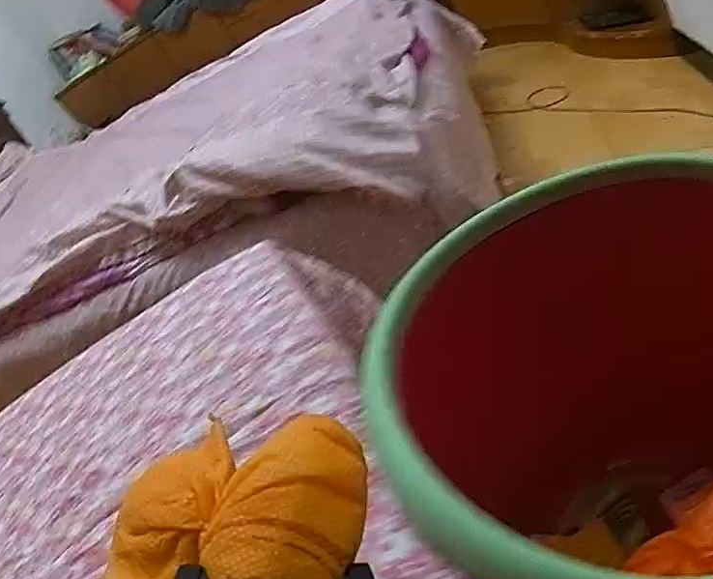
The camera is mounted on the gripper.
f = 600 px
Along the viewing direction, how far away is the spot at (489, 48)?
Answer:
2.8m
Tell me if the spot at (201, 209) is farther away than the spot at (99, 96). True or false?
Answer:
false
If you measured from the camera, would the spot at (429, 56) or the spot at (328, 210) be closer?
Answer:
the spot at (328, 210)
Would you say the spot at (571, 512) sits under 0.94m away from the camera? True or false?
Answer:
true
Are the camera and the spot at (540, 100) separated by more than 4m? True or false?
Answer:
false
